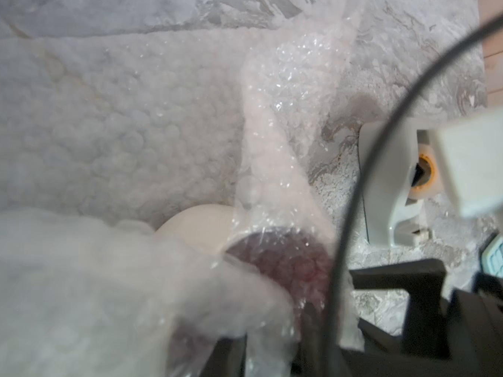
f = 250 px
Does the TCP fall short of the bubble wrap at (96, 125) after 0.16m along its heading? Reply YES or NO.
NO
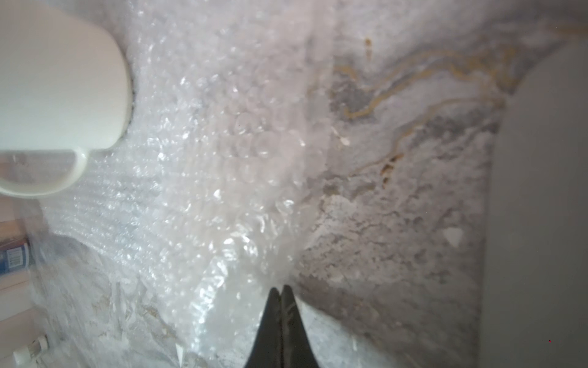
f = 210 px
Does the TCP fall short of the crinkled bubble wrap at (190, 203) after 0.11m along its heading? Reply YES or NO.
NO
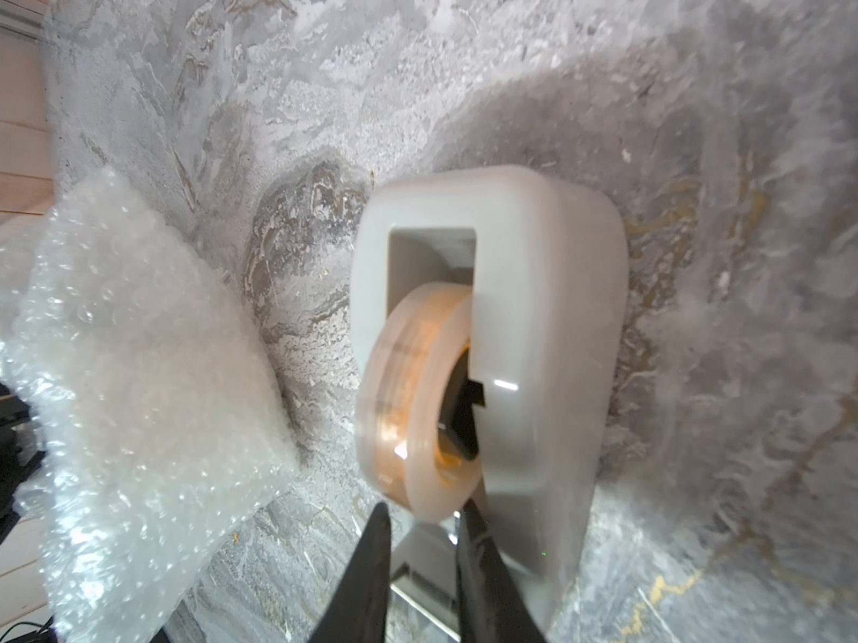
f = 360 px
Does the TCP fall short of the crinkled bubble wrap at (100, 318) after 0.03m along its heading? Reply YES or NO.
YES
